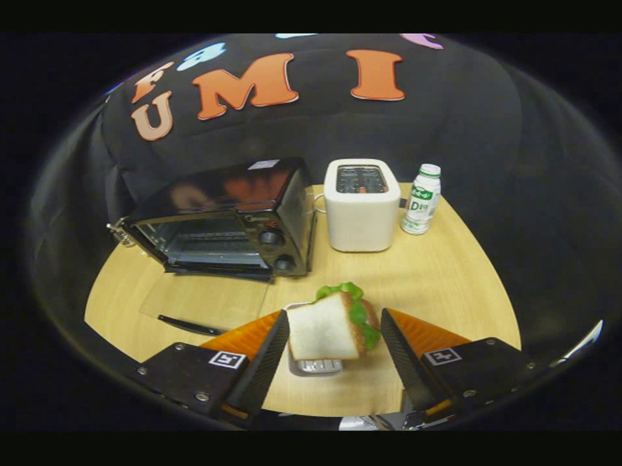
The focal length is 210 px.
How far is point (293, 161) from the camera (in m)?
0.350
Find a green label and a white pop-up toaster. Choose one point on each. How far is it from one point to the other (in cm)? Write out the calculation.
Green label: pixel (422, 193), depth ≈ 34.6 cm
White pop-up toaster: pixel (361, 212), depth ≈ 31.5 cm
Offset in the image plane ≈ 12.6 cm
Depth offset = 34.6 - 31.5 = 3.1 cm
Distance = √(offset in the image plane² + depth offset²) = √(12.6² + 3.1²) = 13.0 cm
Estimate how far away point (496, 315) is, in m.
0.263
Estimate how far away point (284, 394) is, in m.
0.221
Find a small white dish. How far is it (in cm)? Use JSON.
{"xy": [316, 367], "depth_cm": 24.1}
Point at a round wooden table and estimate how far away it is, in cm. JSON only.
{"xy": [452, 278], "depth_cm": 33.6}
